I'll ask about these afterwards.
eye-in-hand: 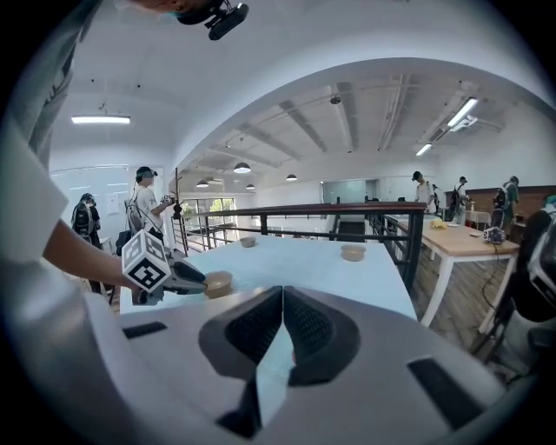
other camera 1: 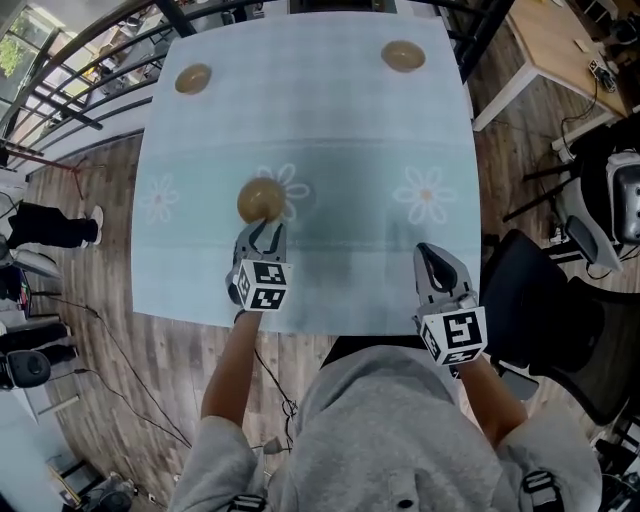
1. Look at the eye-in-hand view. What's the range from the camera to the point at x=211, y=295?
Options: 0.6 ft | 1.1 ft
1.1 ft
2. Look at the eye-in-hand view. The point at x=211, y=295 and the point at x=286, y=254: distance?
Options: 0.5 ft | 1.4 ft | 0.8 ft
1.4 ft
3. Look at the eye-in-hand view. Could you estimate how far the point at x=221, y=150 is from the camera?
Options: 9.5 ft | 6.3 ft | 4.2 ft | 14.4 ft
14.4 ft
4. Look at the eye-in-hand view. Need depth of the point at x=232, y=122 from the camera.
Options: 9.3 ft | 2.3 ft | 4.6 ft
4.6 ft
